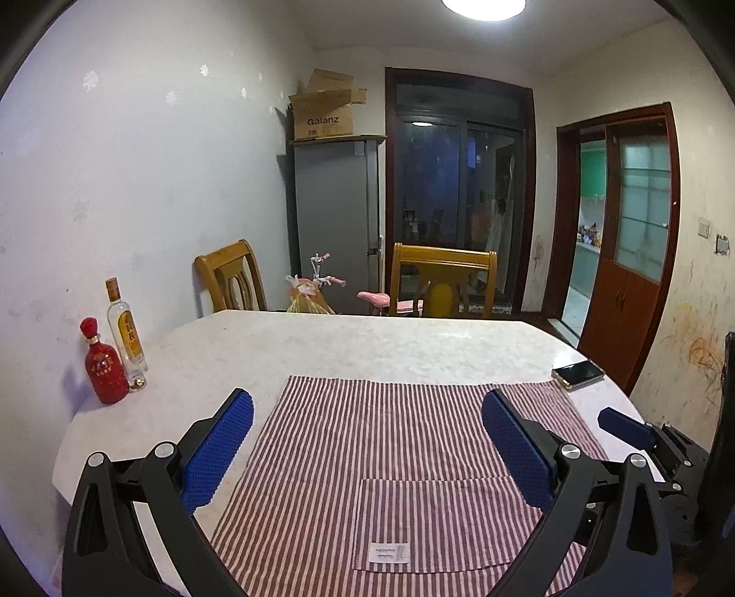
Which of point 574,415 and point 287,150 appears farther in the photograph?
point 287,150

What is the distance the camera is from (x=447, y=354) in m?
0.677

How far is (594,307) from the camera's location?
5.837 feet

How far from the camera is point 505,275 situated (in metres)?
2.845

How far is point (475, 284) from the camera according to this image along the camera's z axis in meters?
3.120

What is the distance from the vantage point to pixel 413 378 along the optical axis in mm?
585

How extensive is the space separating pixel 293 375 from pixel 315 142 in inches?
64.47

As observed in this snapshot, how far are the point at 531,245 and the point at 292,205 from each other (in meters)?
2.295

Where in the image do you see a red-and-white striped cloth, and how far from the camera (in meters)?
(391, 436), 0.434 meters

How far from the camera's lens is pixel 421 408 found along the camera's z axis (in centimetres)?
49.8

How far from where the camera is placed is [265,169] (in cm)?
145.6

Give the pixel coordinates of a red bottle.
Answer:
(104, 368)

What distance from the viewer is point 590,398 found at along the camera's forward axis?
1.530ft

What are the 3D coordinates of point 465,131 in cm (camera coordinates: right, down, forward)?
(96.0, -173.8, 222.2)

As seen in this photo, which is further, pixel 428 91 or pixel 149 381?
pixel 428 91

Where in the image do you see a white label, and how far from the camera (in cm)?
[389,552], 24.3 cm

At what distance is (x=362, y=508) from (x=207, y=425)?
314 millimetres

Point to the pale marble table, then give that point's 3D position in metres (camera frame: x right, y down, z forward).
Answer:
(368, 345), at (0.005, 0.088, 0.723)

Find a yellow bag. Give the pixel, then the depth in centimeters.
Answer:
[309, 299], 112.9 centimeters

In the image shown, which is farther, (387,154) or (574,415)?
(387,154)

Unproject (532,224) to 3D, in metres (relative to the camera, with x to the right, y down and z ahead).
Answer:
(1.668, -0.861, 2.398)

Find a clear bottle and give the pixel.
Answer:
[125, 331]

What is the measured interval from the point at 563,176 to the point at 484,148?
88.1cm
